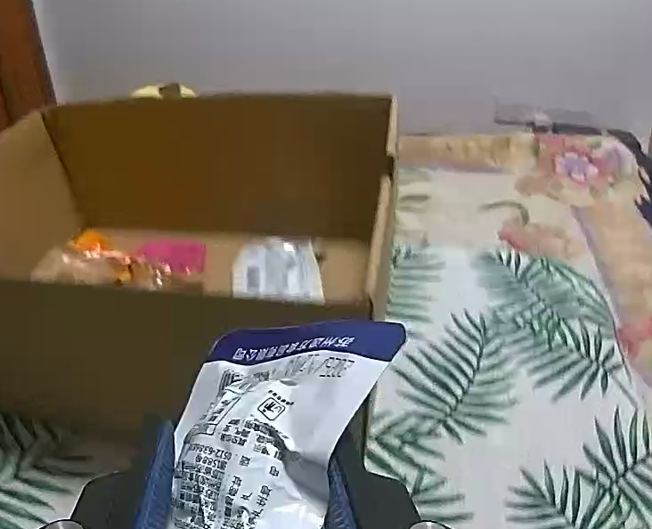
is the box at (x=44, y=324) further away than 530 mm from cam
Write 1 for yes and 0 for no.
0
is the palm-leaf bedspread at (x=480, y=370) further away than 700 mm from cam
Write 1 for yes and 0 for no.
0
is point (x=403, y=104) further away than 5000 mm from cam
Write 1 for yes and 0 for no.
0
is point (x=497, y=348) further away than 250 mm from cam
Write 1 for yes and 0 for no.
1
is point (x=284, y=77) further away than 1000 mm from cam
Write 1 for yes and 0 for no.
1
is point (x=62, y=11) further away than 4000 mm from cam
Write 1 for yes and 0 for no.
0
